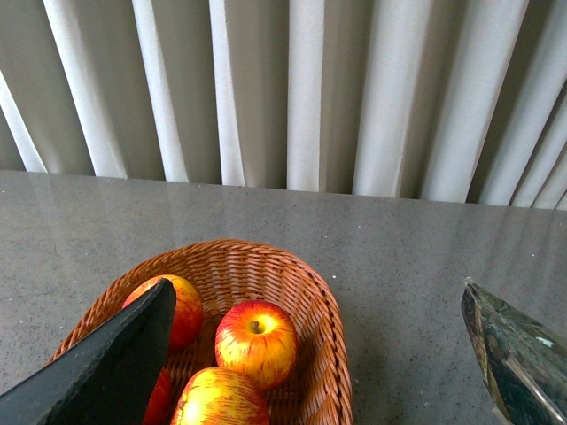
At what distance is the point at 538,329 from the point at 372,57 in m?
0.569

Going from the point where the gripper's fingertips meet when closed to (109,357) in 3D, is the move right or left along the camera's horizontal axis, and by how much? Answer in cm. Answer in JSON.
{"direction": "left", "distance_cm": 4.3}

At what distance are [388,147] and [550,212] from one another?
319mm

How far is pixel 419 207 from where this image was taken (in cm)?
64.3

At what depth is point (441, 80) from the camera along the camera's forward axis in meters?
0.591

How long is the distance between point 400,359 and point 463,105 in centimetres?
43.1

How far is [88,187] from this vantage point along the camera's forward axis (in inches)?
27.55

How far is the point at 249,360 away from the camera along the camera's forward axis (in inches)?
10.73

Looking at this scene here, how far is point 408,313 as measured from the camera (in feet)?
1.390

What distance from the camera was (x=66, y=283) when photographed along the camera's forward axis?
1.512ft

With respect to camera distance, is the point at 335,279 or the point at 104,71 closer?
the point at 335,279

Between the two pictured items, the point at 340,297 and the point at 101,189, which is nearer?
the point at 340,297

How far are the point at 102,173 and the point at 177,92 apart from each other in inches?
10.39

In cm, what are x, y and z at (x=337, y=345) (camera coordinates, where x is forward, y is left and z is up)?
(29.0, -4.4, -10.6)

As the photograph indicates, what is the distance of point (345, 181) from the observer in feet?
2.308

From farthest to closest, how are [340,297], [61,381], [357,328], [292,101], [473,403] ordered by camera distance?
[292,101] → [340,297] → [357,328] → [473,403] → [61,381]

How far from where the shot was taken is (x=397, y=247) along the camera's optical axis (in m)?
0.538

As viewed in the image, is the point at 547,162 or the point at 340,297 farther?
the point at 547,162

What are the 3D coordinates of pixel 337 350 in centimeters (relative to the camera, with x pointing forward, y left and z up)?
(28.6, -4.5, -10.8)

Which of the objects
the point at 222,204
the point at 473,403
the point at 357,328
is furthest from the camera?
the point at 222,204

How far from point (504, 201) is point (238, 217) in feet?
1.622

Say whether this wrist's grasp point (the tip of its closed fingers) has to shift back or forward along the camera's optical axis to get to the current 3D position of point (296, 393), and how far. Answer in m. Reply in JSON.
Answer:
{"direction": "forward", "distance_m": 0.210}

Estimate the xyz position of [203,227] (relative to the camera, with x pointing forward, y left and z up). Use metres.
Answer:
(0.575, 0.129, -0.017)

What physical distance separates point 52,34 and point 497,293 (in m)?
0.814

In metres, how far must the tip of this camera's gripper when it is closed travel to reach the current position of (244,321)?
0.209

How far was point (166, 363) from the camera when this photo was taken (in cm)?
33.6

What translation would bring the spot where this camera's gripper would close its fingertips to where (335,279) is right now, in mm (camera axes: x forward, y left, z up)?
(372, -61, -62)
